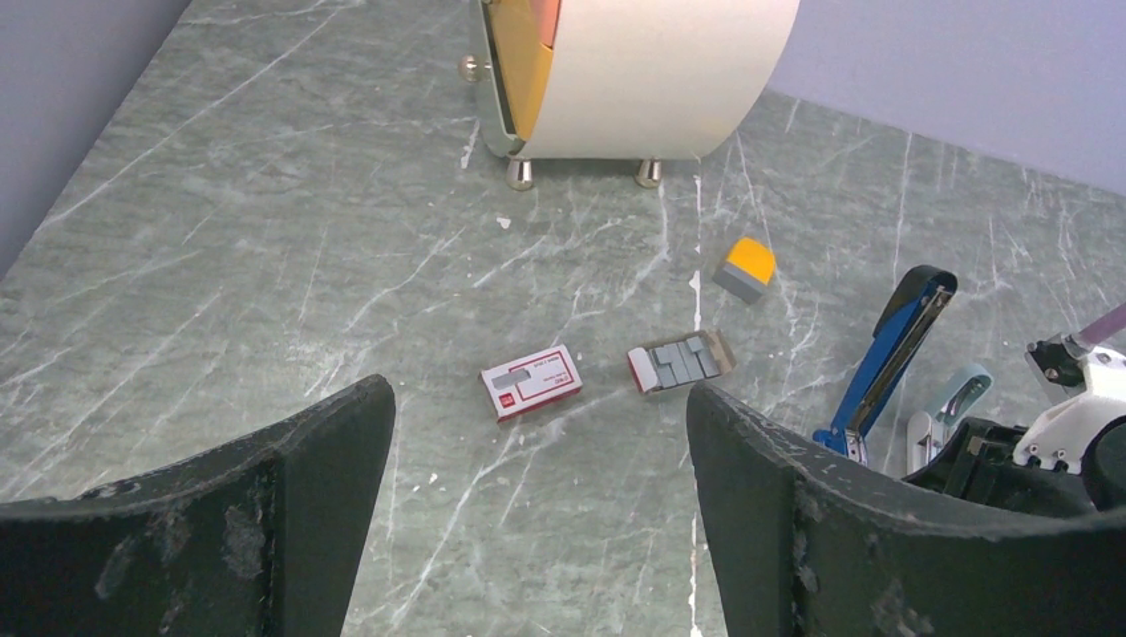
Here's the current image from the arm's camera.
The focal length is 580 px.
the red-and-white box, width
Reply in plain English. I'd estimate 3.8 centimeters.
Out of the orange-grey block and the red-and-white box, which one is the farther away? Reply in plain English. It's the orange-grey block.
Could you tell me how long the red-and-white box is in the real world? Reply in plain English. It measures roughly 6.8 centimeters.
